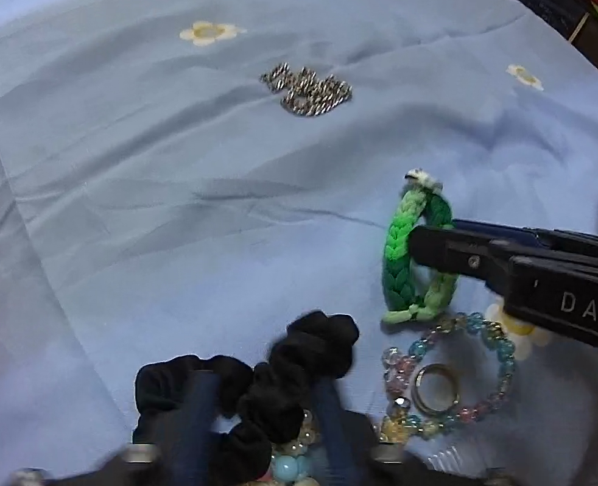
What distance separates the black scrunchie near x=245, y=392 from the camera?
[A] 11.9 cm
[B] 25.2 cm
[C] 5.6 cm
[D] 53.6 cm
A
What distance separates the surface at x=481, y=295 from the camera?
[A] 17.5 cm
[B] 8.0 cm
A
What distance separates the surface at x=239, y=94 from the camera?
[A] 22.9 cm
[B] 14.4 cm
A
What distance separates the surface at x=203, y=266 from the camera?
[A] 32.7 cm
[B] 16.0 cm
B
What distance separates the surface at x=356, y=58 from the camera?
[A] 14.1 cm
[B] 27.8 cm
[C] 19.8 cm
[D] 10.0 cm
B
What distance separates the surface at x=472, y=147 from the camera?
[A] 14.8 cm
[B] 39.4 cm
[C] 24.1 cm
C
